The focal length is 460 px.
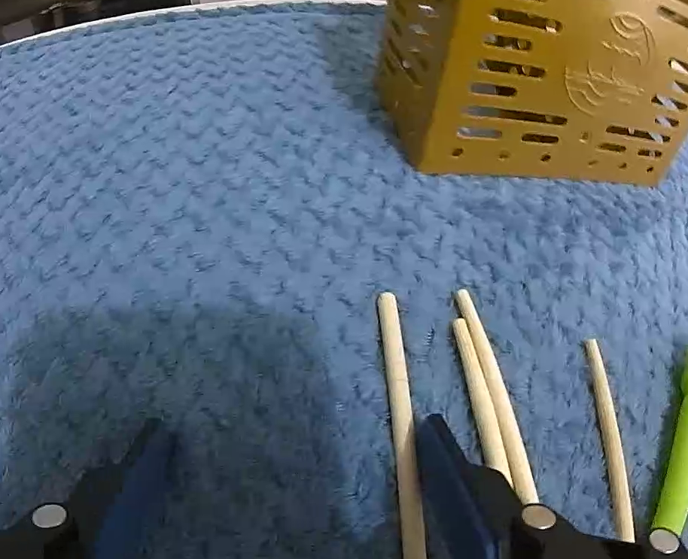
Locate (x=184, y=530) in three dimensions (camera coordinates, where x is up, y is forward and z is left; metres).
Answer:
(-0.064, 0.100, 0.039)

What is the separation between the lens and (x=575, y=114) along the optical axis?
17.2 cm

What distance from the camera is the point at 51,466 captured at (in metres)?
0.10

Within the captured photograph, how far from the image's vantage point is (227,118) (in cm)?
19.9

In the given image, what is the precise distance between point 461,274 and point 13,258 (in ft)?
0.54

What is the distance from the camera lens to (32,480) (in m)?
0.10

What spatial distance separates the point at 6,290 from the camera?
13.4 cm

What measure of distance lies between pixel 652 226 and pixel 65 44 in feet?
1.22

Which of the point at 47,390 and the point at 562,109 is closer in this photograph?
the point at 47,390

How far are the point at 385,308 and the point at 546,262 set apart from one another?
7.1 centimetres

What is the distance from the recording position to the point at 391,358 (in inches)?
5.25

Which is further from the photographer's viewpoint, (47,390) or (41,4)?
(41,4)

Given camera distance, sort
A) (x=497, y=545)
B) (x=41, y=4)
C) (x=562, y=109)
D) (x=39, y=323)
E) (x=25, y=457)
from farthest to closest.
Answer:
(x=41, y=4) → (x=562, y=109) → (x=39, y=323) → (x=25, y=457) → (x=497, y=545)

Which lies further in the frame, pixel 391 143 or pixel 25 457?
pixel 391 143

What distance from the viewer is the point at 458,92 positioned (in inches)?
6.26

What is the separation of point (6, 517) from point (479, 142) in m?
0.21

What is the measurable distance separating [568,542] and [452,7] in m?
0.15

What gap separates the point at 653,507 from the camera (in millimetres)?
113

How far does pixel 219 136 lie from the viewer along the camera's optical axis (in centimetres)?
19.0

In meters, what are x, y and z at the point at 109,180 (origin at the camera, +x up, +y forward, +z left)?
(0.042, 0.170, 0.094)

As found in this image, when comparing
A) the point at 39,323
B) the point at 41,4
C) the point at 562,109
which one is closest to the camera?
the point at 39,323

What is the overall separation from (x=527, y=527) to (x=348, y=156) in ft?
0.51

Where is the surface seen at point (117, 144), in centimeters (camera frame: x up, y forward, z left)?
(6.2, 18.3, 9.9)
